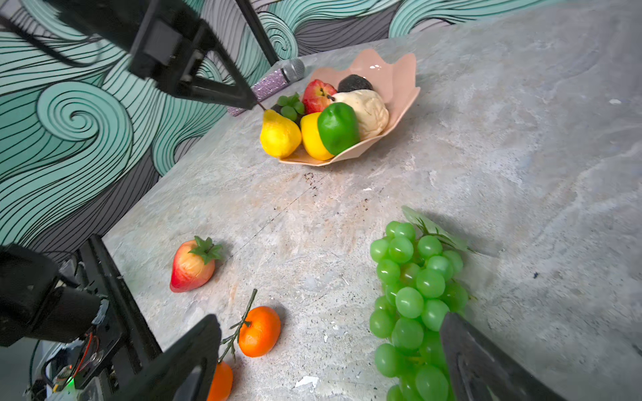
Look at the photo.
If I tell someone standing where the camera is to look right of the lemon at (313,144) to find the leaf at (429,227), is that correct advice?
=> yes
If a grasp were aimed at the exact centre of this view, on which side of the leaf would the gripper close, left or right?
=> left
Which of the lemon or the leaf could the wrist camera touch with a longer straight move?
=> the lemon
For a loop over y counting up from 0 in top-left-origin pixel coordinates, which is reached first, the lemon or the leaf?
=> the lemon
Treated as a south-up map, would the lemon lie to the north of the leaf?
=> no
